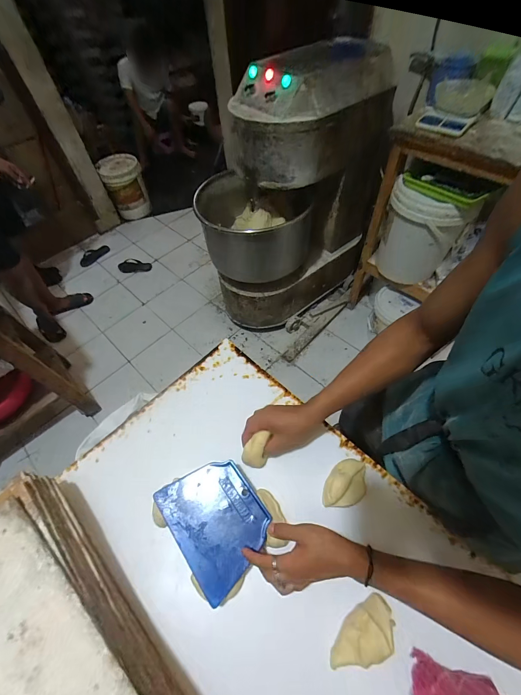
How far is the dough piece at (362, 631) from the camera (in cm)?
36.9
